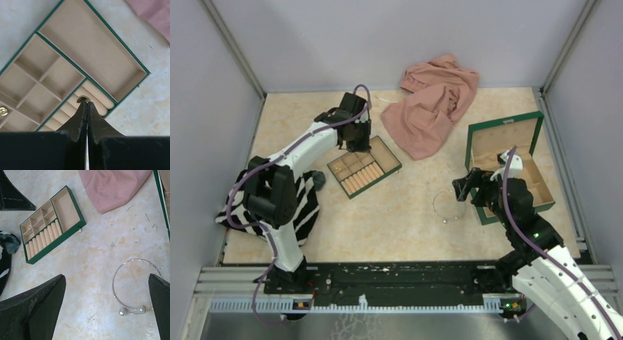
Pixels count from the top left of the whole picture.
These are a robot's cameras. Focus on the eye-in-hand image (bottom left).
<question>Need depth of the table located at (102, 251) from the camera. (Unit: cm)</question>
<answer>Around 37.3 cm</answer>
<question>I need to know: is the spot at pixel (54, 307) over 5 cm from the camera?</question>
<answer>Yes</answer>
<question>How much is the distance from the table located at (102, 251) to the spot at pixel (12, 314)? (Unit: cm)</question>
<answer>Around 31.1 cm</answer>
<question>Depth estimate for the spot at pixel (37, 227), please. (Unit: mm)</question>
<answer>Around 531 mm</answer>
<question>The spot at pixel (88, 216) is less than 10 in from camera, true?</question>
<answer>No</answer>
